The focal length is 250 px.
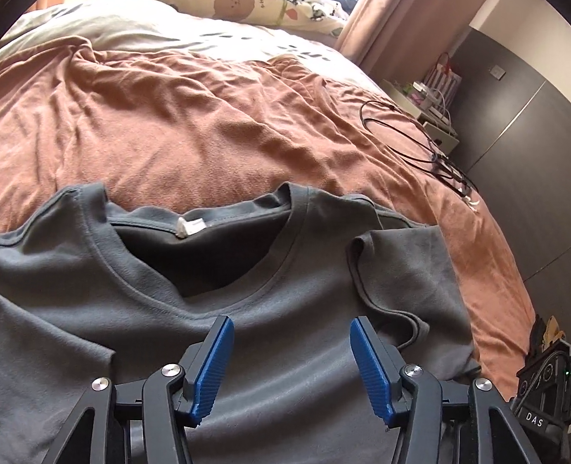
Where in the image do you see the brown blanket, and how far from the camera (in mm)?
(163,124), 245 mm

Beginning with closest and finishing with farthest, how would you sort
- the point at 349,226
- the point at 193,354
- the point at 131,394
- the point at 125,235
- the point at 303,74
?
the point at 131,394 → the point at 193,354 → the point at 125,235 → the point at 349,226 → the point at 303,74

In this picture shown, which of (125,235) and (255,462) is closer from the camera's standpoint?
(255,462)

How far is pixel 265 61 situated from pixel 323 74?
185 mm

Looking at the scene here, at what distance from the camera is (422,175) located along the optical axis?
37.0 centimetres

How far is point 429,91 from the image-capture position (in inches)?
38.21

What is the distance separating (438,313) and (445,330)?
0.022 m

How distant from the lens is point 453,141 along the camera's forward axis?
3.730 ft

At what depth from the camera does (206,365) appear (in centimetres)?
7.6

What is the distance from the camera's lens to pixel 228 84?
0.338 meters

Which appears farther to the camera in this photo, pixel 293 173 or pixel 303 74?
pixel 303 74

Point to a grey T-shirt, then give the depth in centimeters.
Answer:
[81,298], 12.2 centimeters

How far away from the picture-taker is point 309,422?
0.448ft

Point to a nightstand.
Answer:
(441, 137)

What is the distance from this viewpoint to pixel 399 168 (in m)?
0.333

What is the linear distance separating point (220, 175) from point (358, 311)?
17.1cm

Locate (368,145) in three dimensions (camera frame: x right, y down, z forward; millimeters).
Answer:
(125, -134, 355)

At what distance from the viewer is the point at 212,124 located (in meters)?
0.247

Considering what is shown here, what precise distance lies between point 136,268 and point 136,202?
0.065 meters

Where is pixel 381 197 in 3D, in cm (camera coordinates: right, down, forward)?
(11.3, -4.2, 28.3)
